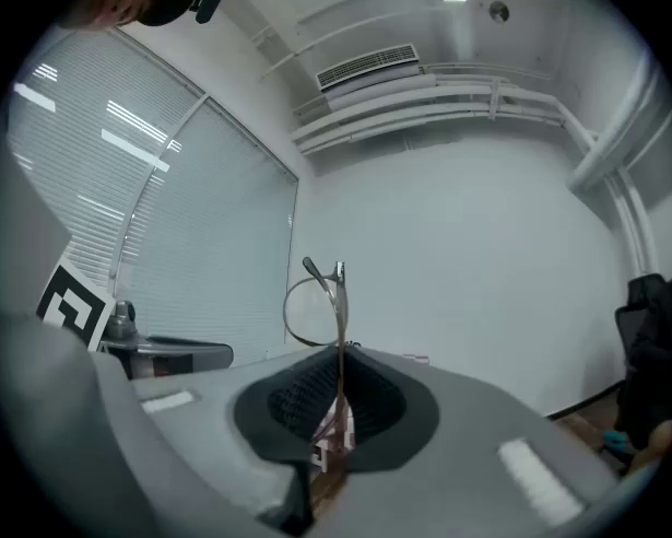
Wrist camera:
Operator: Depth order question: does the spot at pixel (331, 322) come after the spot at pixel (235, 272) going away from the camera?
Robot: yes
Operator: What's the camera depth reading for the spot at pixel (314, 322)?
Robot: 143.1 centimeters
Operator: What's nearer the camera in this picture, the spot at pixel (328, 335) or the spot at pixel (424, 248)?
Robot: the spot at pixel (424, 248)
